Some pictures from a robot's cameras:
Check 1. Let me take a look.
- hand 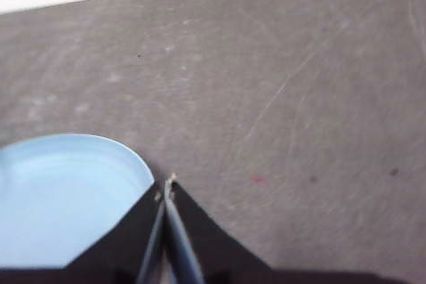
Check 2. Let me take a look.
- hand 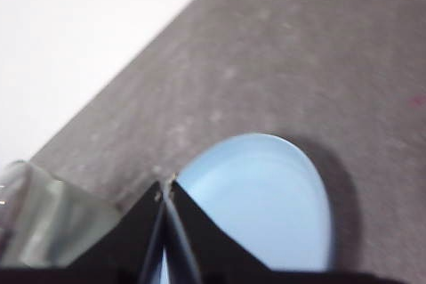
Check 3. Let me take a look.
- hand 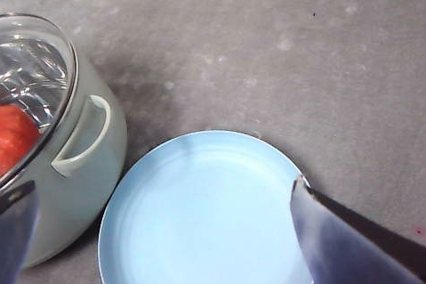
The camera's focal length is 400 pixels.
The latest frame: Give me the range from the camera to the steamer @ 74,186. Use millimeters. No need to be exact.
347
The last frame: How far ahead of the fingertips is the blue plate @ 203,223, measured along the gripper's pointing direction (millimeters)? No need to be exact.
201
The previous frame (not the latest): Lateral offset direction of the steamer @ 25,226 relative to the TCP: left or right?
left
